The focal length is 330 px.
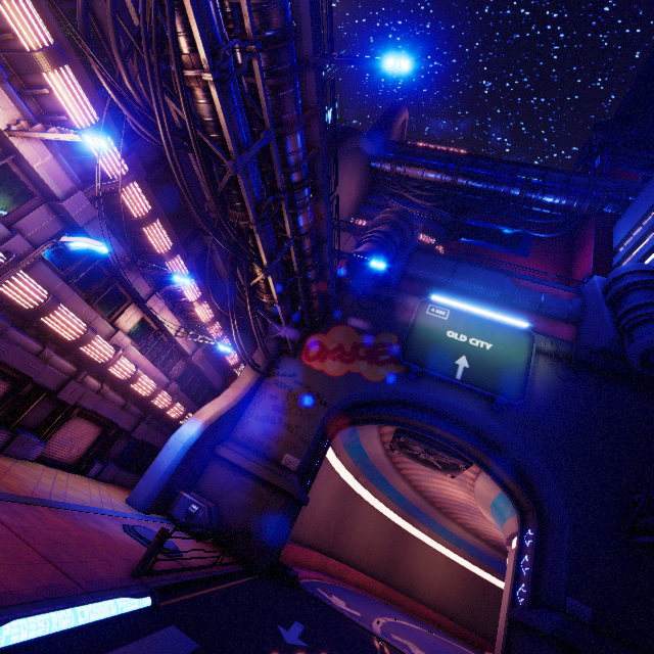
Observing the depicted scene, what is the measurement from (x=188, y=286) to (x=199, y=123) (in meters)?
7.48

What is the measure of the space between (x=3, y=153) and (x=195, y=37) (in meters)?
6.21

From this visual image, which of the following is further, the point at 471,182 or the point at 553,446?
the point at 471,182

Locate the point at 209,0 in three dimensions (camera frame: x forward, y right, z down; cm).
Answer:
(841, -301, -840)

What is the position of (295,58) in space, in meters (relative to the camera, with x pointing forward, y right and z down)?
(11.17, -1.06, -9.16)

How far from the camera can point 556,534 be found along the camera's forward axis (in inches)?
651

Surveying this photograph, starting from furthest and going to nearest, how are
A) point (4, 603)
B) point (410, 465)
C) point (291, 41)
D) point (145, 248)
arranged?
point (410, 465)
point (145, 248)
point (291, 41)
point (4, 603)

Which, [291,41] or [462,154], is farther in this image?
[462,154]

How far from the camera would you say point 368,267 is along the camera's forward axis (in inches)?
851

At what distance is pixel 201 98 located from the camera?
9.67 m

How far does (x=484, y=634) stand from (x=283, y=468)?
47.1 meters

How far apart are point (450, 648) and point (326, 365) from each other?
1116 inches

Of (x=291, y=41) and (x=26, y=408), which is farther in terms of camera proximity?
(x=26, y=408)

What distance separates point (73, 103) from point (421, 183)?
41089 millimetres

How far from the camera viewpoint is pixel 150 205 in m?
12.7

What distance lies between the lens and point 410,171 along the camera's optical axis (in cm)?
4278

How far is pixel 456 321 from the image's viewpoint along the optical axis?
22062 mm

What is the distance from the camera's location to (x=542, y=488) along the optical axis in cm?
1800

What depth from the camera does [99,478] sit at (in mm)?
15219

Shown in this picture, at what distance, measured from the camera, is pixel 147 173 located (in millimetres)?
13031

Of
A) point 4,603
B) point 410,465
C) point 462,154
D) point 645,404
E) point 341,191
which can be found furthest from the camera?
point 462,154

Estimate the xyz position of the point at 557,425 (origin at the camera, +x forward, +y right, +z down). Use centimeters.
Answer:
(1848, 1303, 557)

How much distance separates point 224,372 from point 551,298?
25.1 m
